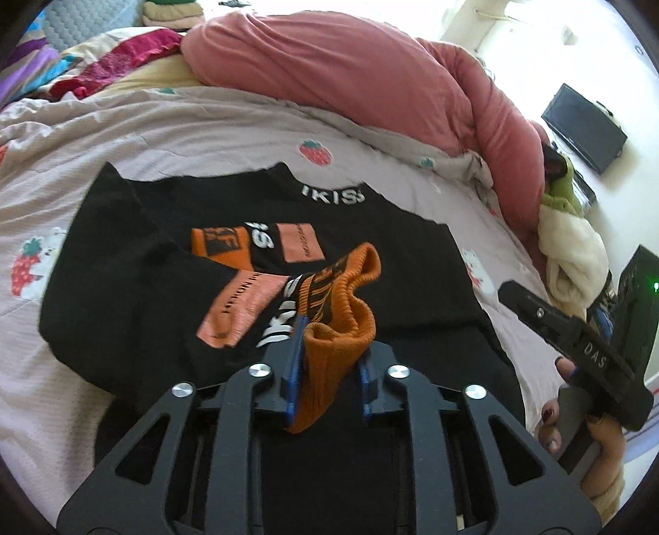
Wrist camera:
[INFO] pixel (283,407) depth estimate: 6.5 cm
[INFO] the strawberry-print grey bedspread @ (197,131)–pixel (517,374) distance: 57.3 cm
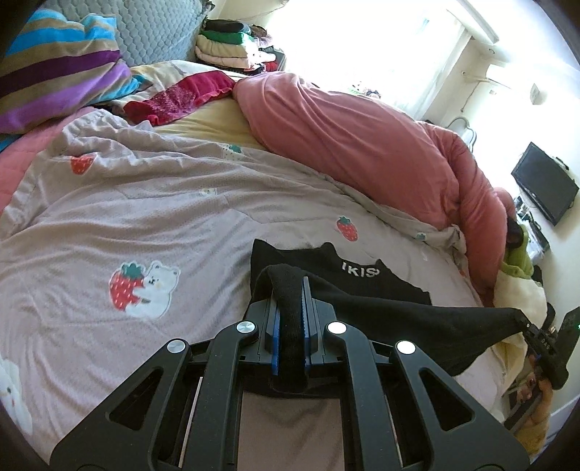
[INFO] the lilac strawberry-print sheet @ (145,217) depth estimate: 28.0 cm
[INFO] pixel (348,115)–pixel (473,276) distance: 68.6 cm
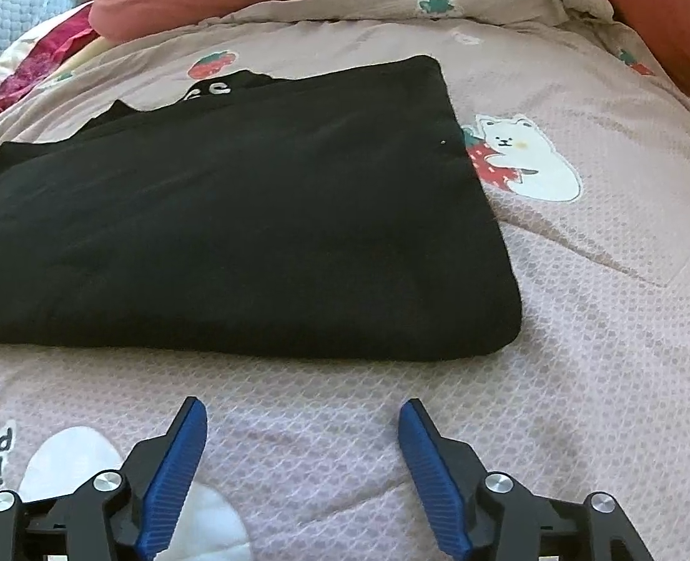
[INFO] pixel (98,75) depth estimate: 37.6 cm
[INFO] pixel (127,255)–pixel (571,421) distance: 19.5 cm
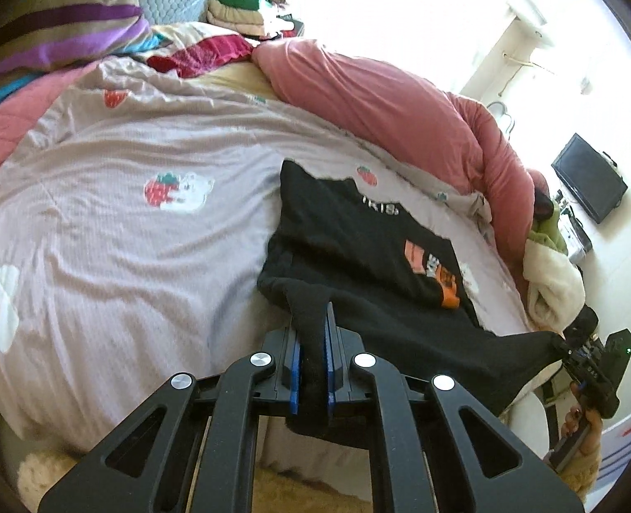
[INFO] the lilac bedsheet @ (117,250) depth estimate: 19.8 cm
[INFO] the small black T-shirt @ (377,258)–the rolled pink duvet @ (394,97) distance: 48.0 cm
